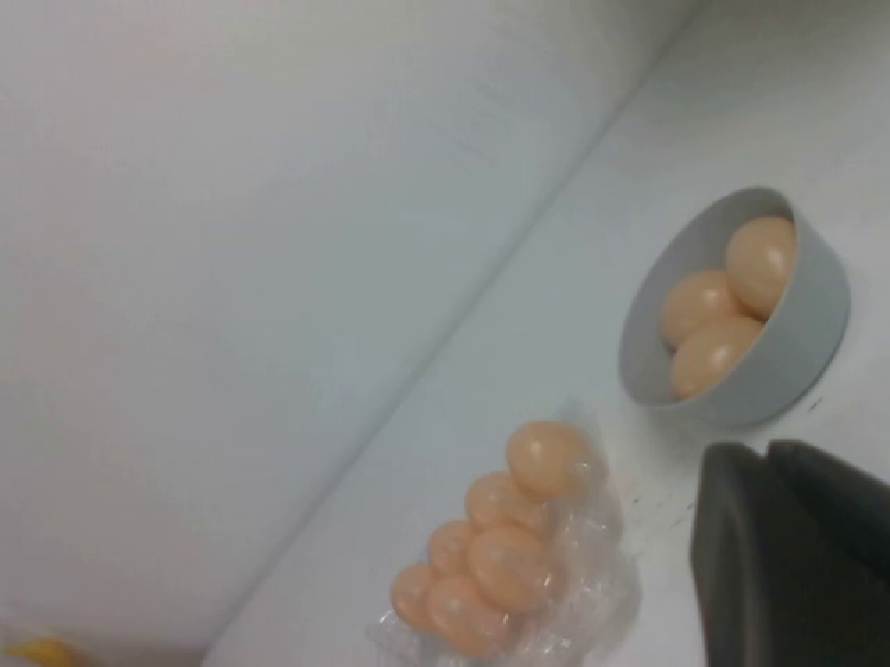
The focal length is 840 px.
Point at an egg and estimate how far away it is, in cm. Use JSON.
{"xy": [761, 249], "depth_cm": 38.4}
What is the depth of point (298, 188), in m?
0.76
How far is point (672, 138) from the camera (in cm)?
63.6
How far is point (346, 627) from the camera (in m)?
0.77
